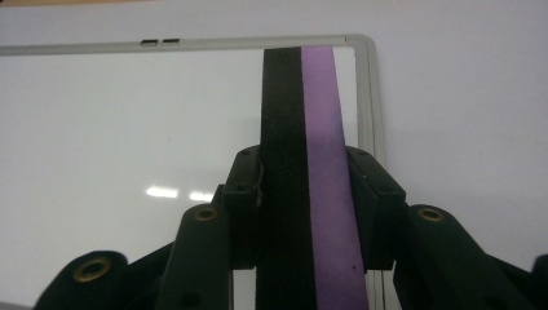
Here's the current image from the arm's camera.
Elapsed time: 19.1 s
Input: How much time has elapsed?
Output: The elapsed time is 19.1 seconds.
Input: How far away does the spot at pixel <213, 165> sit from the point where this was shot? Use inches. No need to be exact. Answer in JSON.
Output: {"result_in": 8}
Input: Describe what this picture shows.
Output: A dark gripper holds a long black and purple block against a whiteboard with a grey frame.
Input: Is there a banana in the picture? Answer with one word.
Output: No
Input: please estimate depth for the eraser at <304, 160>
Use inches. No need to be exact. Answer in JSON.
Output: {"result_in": 4}
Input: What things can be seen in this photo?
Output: Gripper fingers, a black and purple block, a whiteboard, a wall
